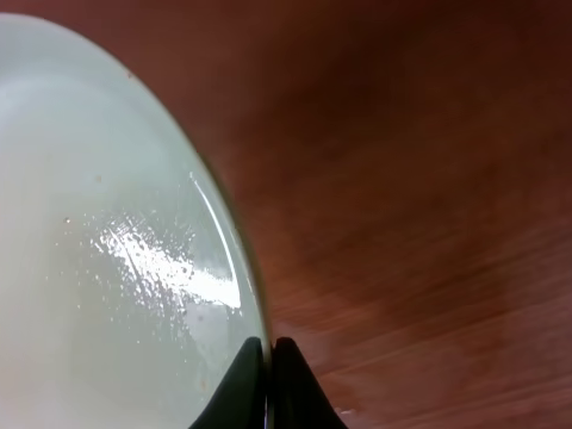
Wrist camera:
**Question:** how far away is pixel column 308, row 281 from the camera in this shot
I need it in cm.
**Answer:** about 26.3 cm

**Question:** Camera distance of pixel column 291, row 119? I need it in cm.
**Answer:** about 26.1 cm

**Question:** For this image, determine the depth of pixel column 523, row 315. I need it in cm.
**Answer:** about 22.8 cm

**Question:** Pixel column 366, row 259 closer than 48 cm to the lens?
**Answer:** yes

